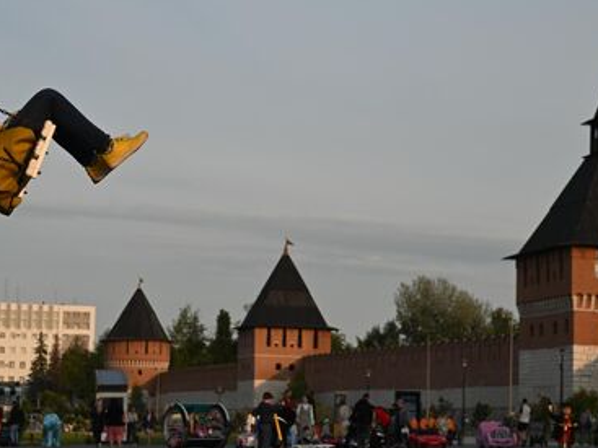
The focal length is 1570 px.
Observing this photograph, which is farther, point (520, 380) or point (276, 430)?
point (520, 380)

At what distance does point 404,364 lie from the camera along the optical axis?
73.3 meters

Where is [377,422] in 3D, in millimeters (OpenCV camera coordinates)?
(1517, 3855, 30514)

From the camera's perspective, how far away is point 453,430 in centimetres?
4547

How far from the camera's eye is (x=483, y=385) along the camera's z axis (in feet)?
216

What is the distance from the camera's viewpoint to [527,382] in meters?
62.0

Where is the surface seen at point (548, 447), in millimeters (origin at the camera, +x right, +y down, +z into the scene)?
(6292, 5637, 39590)

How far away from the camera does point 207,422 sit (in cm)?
3507

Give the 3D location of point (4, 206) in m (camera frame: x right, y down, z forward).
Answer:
(-0.86, -0.05, 4.64)

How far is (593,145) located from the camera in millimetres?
66178

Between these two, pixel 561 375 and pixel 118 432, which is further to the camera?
pixel 561 375

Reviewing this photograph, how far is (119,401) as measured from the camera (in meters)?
36.8

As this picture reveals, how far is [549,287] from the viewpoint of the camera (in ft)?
209

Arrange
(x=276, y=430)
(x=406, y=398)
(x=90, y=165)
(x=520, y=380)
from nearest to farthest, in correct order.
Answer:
1. (x=90, y=165)
2. (x=276, y=430)
3. (x=406, y=398)
4. (x=520, y=380)

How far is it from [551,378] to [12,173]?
57406mm

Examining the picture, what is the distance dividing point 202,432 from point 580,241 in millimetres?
31027

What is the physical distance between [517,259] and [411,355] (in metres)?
7.77

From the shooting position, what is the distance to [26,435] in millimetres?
52004

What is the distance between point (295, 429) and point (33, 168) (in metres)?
23.7

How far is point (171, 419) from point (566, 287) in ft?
98.4

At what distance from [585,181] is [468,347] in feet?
29.0

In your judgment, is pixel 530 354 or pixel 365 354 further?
pixel 365 354

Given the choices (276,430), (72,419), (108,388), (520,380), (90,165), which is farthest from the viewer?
(72,419)
